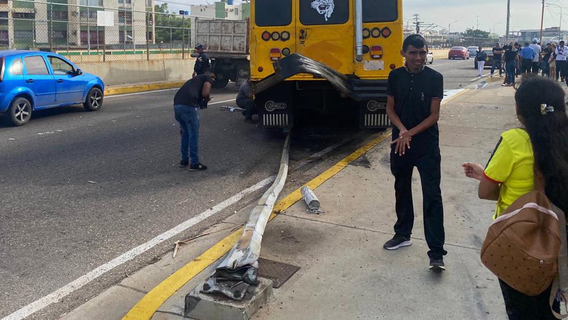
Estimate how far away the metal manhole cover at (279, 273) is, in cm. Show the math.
Edge pixels: (258, 259), (300, 268)
Real size ≈ 33.1 cm
Apparent size = √((300 - 258)² + (268 - 259)²) = 43 px
Focal length ≈ 550 px
Depth = focal length · real size / apparent size = 550 · 33.1 / 43 = 423.4 cm
